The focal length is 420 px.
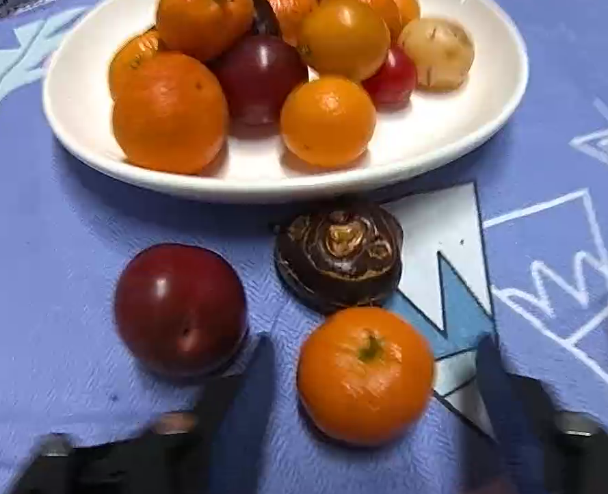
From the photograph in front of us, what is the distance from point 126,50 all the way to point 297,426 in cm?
16.5

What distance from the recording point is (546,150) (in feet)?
0.608

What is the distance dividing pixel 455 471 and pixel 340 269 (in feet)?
0.237

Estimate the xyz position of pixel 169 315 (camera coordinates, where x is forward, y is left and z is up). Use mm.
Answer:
(105, 35, -18)

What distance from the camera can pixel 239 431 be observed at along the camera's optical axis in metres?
0.090

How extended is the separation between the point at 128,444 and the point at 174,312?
38 mm

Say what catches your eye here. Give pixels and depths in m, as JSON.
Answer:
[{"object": "orange", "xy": [366, 375], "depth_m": 0.100}, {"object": "dark mangosteen", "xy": [339, 254], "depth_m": 0.129}, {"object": "red plum", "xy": [180, 310], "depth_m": 0.106}, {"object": "white plate", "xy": [469, 131], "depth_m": 0.151}]

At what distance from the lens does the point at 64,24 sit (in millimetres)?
284

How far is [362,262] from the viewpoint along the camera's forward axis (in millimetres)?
129

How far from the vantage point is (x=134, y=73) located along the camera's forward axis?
0.450 feet

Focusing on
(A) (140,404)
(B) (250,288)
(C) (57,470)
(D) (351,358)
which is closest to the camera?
(C) (57,470)

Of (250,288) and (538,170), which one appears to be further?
(538,170)

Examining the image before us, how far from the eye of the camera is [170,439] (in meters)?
0.077

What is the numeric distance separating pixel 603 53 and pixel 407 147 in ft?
0.758

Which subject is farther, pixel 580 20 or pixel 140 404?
pixel 580 20

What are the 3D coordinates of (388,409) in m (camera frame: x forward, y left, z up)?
(0.098, -0.020, -0.041)

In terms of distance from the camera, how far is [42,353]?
132mm

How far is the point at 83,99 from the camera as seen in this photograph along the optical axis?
7.07 inches
